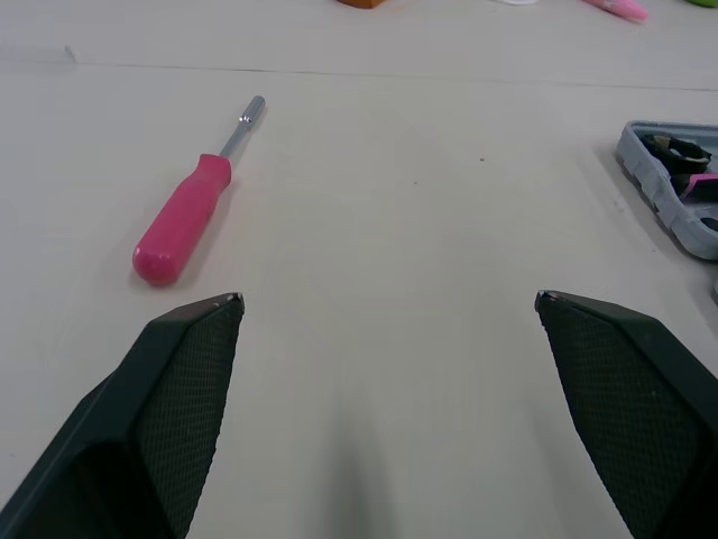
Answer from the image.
The surface at (x=687, y=147) lies at a distance from the surface at (x=671, y=204) of about 72 mm.
The surface at (x=635, y=437) lies at a distance from the surface at (x=202, y=385) of about 72 mm.
The surface at (x=284, y=112) lies at a distance from the surface at (x=339, y=336) of about 189 mm.
The range from the camera to the surface at (x=339, y=336) is 189 mm.
The photo places the surface at (x=202, y=385) at a depth of 77 mm.
